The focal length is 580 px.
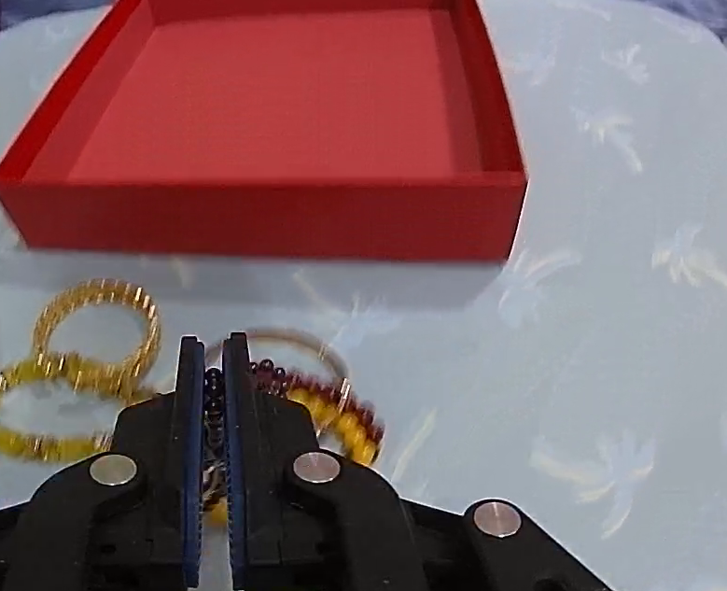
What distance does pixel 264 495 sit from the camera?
0.08 m

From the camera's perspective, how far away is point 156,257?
261 mm

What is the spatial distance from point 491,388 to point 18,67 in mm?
426

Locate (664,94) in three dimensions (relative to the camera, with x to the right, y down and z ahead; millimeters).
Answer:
(206, -118, 327)

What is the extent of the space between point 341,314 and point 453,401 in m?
0.06

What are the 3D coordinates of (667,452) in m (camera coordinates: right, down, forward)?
(0.124, 0.064, 0.202)

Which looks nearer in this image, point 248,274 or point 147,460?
point 147,460

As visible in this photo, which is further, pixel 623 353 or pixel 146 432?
pixel 623 353

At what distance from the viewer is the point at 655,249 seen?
25.7 centimetres

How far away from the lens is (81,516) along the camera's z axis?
0.07 m

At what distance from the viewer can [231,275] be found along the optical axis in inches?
10.04

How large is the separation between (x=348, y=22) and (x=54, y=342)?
0.969 ft

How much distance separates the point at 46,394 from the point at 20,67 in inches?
12.45

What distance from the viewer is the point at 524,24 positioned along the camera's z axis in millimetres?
377

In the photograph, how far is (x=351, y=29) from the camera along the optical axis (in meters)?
0.38

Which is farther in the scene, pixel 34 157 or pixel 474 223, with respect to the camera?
pixel 34 157

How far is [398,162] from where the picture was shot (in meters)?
0.29

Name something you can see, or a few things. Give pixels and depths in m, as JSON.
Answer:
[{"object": "pale blue palm-print desk", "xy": [679, 380], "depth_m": 0.219}, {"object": "shallow red cardboard box", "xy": [259, 221], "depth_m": 0.237}]
